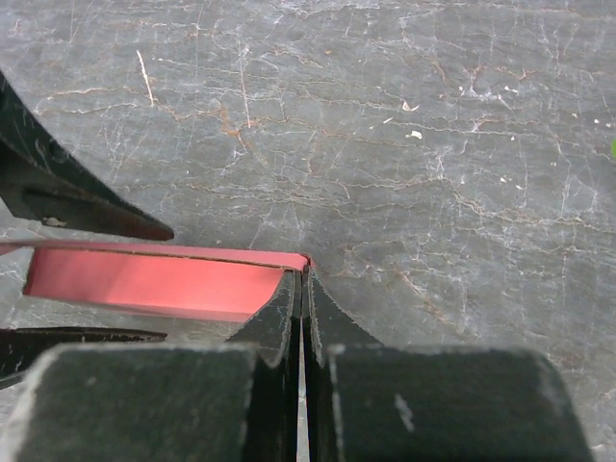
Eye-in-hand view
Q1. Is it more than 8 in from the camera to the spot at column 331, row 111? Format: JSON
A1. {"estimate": true}

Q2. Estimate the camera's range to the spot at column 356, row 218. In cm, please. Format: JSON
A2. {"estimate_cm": 24.7}

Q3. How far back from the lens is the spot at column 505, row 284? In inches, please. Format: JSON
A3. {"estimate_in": 8.6}

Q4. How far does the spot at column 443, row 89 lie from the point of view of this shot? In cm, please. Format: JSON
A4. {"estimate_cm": 27.4}

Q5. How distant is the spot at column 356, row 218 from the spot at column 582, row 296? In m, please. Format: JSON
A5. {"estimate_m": 0.137}

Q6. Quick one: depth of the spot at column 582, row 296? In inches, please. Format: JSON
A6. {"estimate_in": 8.3}

